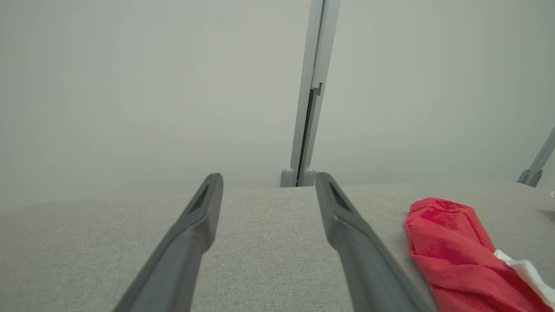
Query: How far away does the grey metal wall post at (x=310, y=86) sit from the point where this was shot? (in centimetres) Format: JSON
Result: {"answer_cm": 66.0}
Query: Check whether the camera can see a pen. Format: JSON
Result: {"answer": false}
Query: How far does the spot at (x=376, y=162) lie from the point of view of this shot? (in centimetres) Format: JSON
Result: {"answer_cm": 80.5}
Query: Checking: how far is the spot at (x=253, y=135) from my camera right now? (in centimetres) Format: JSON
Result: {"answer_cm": 68.7}
